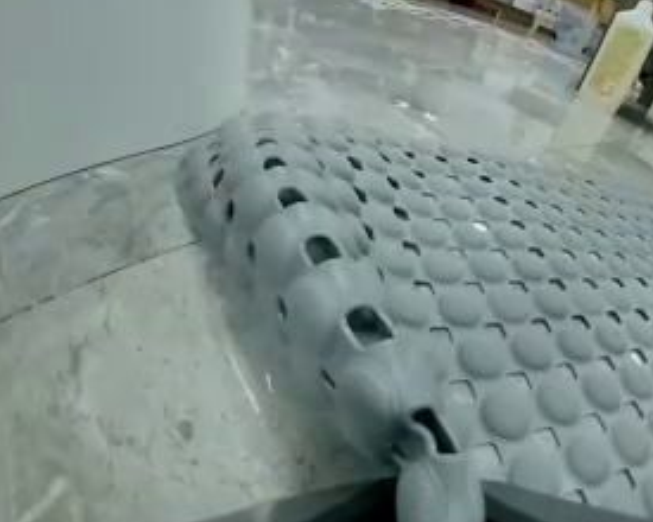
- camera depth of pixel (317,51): 19.8 in
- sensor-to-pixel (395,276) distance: 6.0 in
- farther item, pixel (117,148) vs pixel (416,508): pixel (117,148)
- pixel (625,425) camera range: 4.1 in
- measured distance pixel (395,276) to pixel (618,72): 33.2 in
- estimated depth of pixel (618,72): 22.8 in
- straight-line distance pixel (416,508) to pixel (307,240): 3.6 in
